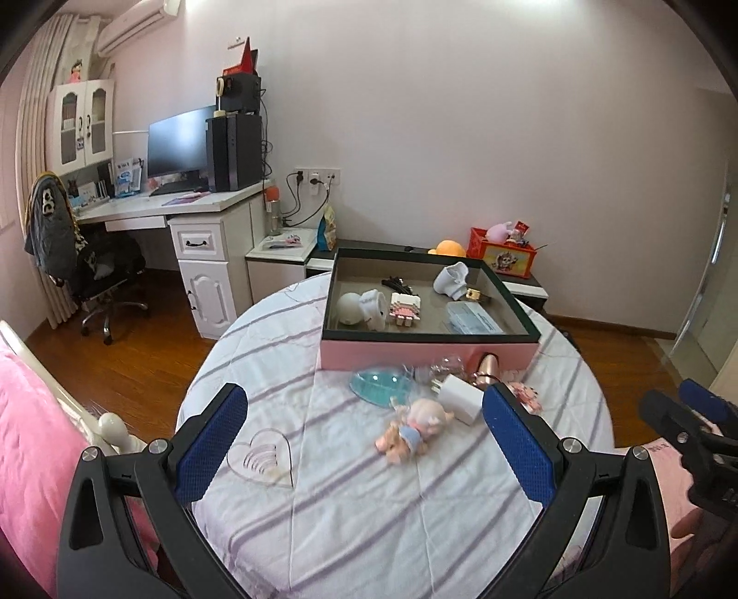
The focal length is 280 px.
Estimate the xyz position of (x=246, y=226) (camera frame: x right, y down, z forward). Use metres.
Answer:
(-0.535, -0.354, 1.207)

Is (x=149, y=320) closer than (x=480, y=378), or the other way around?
(x=480, y=378)

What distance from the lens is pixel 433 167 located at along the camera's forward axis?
128.8 cm

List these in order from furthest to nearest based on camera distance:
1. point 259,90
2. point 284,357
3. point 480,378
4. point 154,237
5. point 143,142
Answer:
point 154,237, point 143,142, point 259,90, point 284,357, point 480,378

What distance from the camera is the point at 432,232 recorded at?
4.825ft

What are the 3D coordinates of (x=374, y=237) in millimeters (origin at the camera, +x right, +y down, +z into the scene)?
(69, -356, 1519)

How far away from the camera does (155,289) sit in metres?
1.70

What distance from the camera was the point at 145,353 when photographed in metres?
1.19

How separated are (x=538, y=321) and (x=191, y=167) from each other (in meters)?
1.66

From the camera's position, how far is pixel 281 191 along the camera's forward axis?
1425 mm

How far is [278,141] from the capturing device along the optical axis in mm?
1280

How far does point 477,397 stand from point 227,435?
245 mm

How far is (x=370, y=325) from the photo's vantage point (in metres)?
0.37

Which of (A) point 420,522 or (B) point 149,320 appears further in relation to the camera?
(B) point 149,320

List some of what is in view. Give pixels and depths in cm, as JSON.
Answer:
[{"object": "blue dish", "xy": [375, 385], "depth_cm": 30.8}, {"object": "small doll", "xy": [412, 431], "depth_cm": 24.0}, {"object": "bed", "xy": [369, 507], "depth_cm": 19.2}]

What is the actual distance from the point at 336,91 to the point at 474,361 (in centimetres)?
140.6

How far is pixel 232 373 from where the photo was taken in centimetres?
30.4
